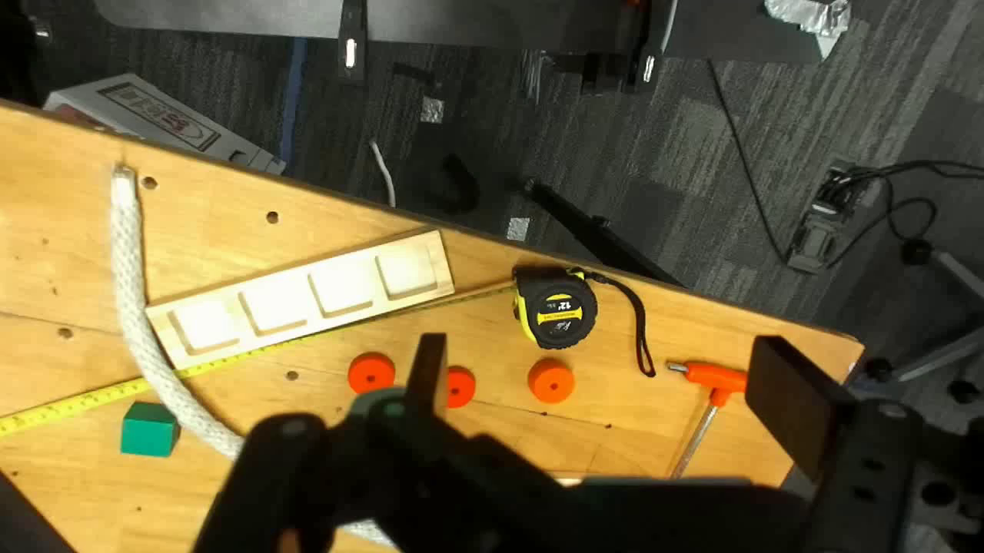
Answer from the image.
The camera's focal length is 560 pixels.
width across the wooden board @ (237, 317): 5.3 cm.
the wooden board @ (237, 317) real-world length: 21.7 cm.
